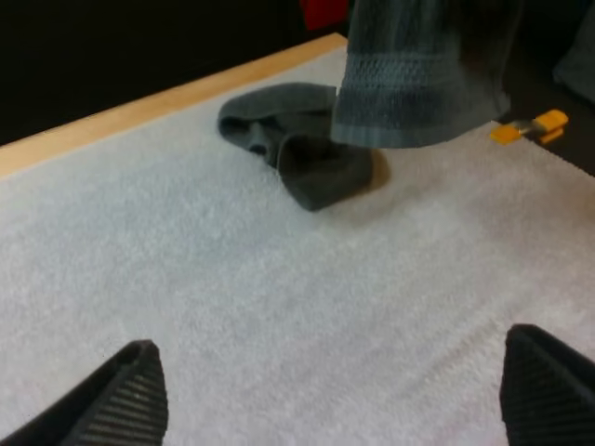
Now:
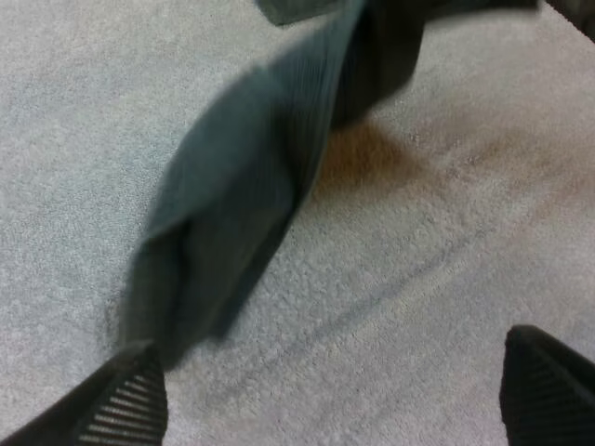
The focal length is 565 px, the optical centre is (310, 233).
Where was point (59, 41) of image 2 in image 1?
[121, 250]
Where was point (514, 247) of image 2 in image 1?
hidden
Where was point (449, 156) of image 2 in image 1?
[485, 312]
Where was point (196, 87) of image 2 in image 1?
[241, 275]
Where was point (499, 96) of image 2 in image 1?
[524, 248]
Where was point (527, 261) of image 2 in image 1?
hidden
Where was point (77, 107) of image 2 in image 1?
[137, 308]
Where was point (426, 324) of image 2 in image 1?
out of view
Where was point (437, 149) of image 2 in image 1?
[472, 306]
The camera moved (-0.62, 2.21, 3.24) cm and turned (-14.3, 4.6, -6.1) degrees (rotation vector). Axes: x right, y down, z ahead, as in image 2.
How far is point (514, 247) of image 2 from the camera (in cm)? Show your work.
In image 1: hidden, so can't triangulate
Depth by eye ≈ 45.3 cm
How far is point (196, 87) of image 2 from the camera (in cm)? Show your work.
In image 1: (241, 275)
Lens distortion: small
Without the rotation = (241, 275) rotated by (14.3, -4.6, 6.1) degrees = (196, 122)
Shift in y = 122 - 87 = 35 px
Pixels from centre = 122 - 233 = -111 px
Depth = (focal length · move down - pixels from centre · move ahead) / shift = (565 · 2.21 - (-111) · 3.24) / 35 = (1248.65 - (-359.64)) / 35 = 1608.29 / 35 = 46.0 cm
